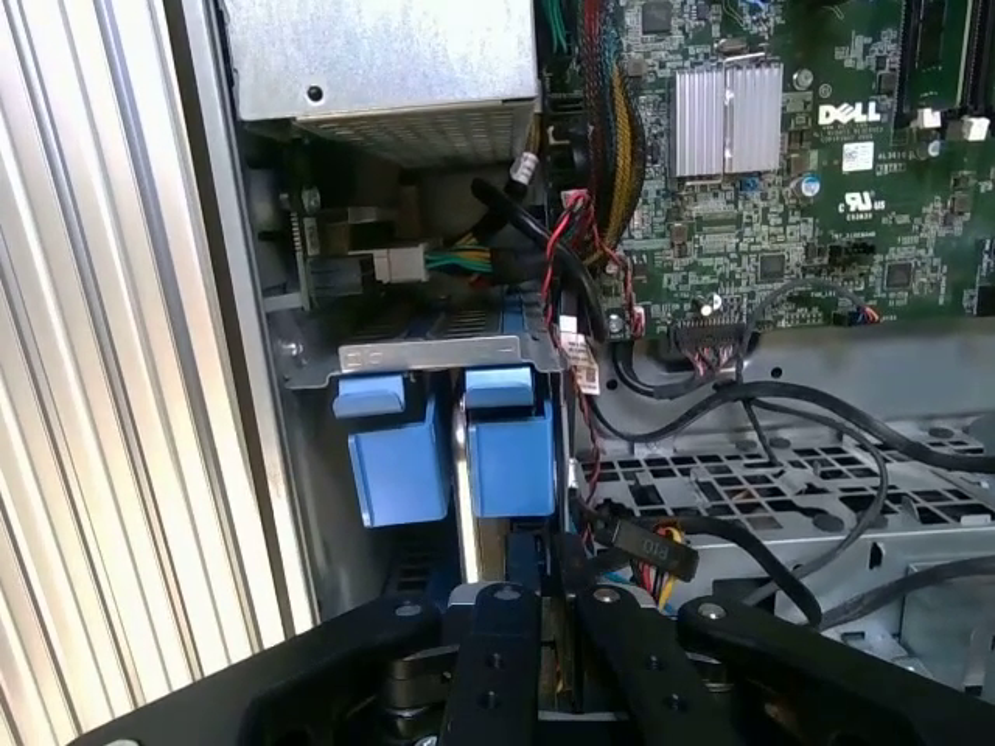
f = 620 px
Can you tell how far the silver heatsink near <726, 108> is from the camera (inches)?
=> Its depth is about 10.1 inches.
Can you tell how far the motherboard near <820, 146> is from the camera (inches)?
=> Its depth is about 10.5 inches.
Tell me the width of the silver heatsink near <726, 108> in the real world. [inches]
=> The silver heatsink near <726, 108>: about 1.7 inches.
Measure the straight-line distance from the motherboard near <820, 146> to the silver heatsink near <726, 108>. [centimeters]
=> 4.7 centimeters
